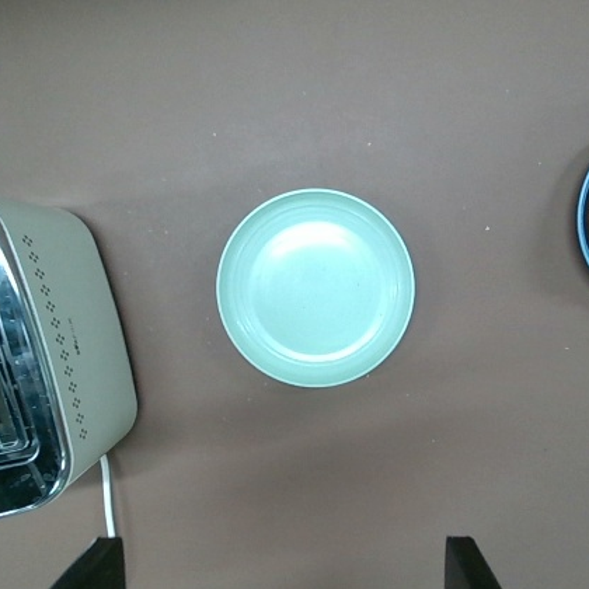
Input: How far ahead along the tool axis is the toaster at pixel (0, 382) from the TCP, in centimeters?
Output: Approx. 23.2cm.
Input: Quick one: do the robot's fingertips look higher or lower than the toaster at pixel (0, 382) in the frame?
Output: Lower.
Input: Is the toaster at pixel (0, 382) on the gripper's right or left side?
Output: Left.
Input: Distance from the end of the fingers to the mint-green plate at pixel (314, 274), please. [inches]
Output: Approx. 16.4in.
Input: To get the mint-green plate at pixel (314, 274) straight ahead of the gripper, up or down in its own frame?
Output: Up.
